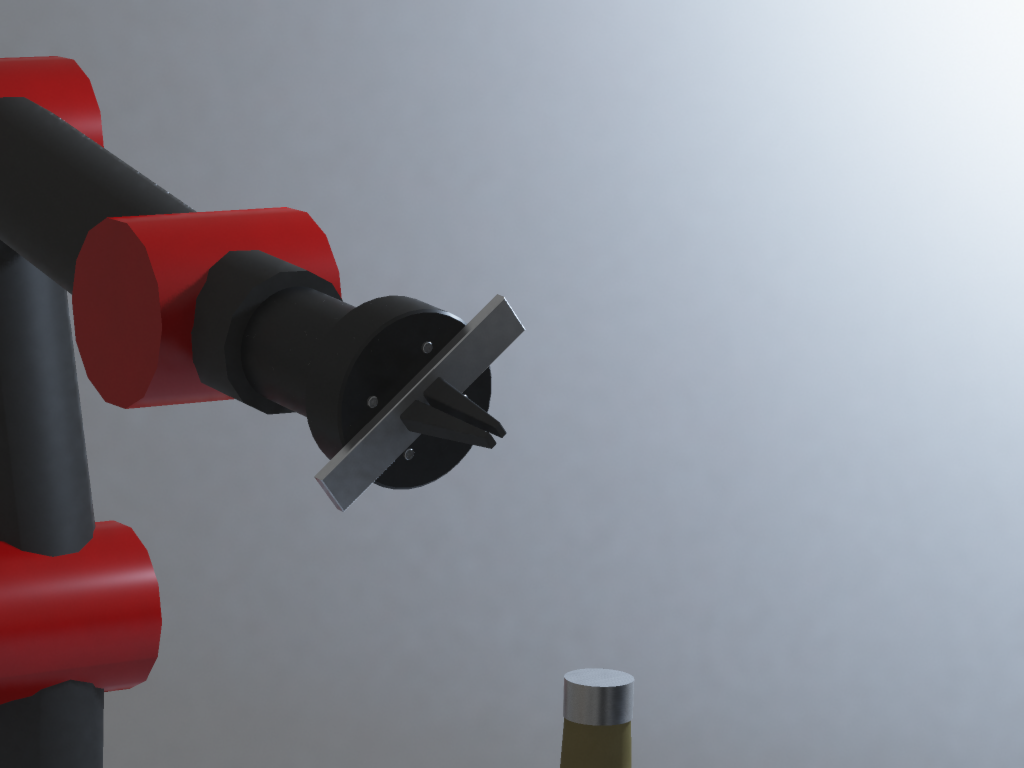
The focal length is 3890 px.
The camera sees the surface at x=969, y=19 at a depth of 2.13 m.
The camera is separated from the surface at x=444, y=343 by 1.66 m.
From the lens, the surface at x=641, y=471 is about 2.27 m away.
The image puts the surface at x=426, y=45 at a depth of 2.29 m.
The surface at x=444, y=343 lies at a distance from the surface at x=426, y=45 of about 0.65 m.
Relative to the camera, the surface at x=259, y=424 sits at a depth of 2.39 m.
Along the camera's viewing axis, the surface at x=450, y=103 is 2.29 m out.
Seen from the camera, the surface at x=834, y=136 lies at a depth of 2.18 m.
